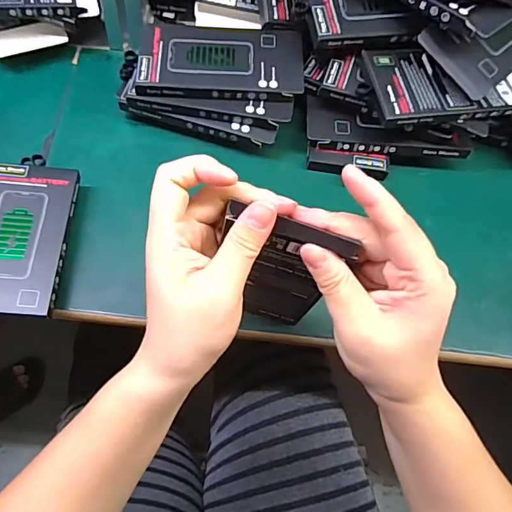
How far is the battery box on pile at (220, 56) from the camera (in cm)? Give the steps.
Edge pixels: (138, 58), (303, 65)
True size ≈ 15.4 cm
Size in the image = √((303 - 138)² + (65 - 58)²) = 165 px
Focal length ≈ 440 px
Distance = focal length × true size / size in the image = 440 × 15.4 / 165 = 41.1 cm
